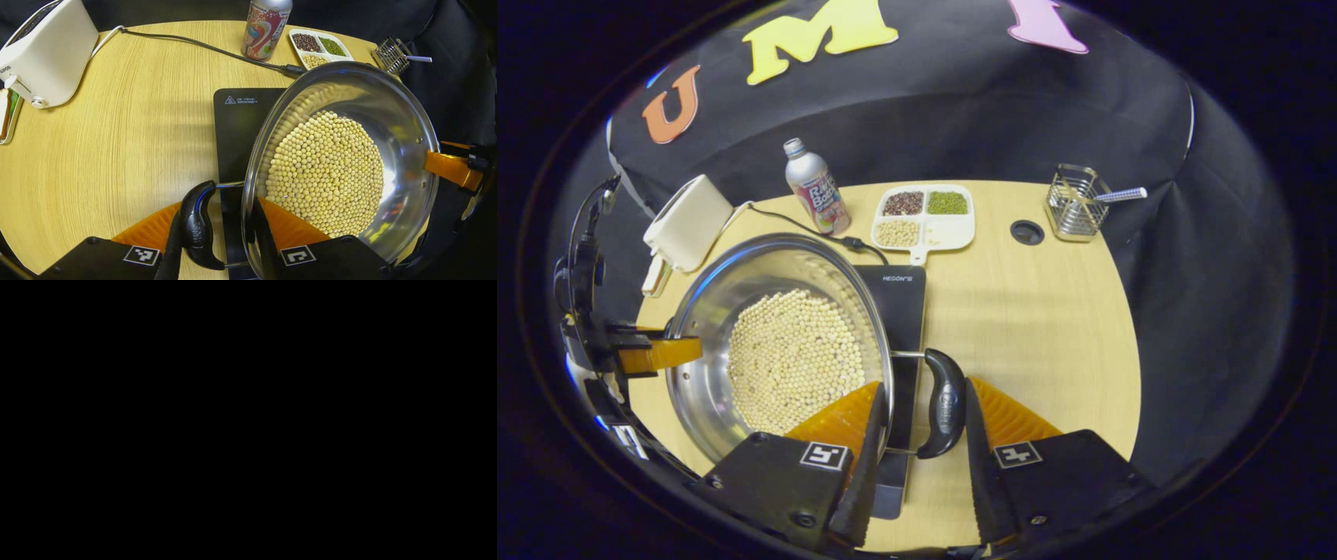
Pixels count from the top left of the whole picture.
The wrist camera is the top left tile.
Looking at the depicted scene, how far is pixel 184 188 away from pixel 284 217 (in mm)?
174

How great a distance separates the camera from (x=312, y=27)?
1.390ft

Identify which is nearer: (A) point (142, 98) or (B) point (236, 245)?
(B) point (236, 245)

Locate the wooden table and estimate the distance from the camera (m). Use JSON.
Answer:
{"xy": [125, 143], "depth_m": 0.247}

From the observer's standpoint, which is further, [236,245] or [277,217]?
[236,245]

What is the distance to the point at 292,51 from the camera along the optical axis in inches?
14.01

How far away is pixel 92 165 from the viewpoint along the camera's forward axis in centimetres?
22.4

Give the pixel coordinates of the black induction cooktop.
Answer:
(239, 124)

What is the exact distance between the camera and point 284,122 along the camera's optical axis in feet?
0.564

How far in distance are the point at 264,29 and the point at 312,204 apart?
27.4 centimetres

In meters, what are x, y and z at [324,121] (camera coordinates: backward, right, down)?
(-0.203, 0.086, -0.023)

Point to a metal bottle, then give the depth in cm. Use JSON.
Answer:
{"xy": [267, 20], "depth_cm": 22.7}

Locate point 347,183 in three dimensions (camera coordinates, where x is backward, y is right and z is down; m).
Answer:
(-0.191, 0.112, 0.057)

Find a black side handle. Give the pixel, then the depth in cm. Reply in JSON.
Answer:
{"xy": [198, 227], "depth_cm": 10.6}

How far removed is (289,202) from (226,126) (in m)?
0.124

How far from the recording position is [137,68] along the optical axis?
0.283 m

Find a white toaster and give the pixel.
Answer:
(44,50)

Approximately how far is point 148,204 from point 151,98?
187 millimetres

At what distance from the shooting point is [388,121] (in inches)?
7.74

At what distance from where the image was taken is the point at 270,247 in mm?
84

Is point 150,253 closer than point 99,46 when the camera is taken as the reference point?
Yes

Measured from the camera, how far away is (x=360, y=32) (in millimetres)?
450

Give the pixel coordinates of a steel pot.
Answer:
(400,131)
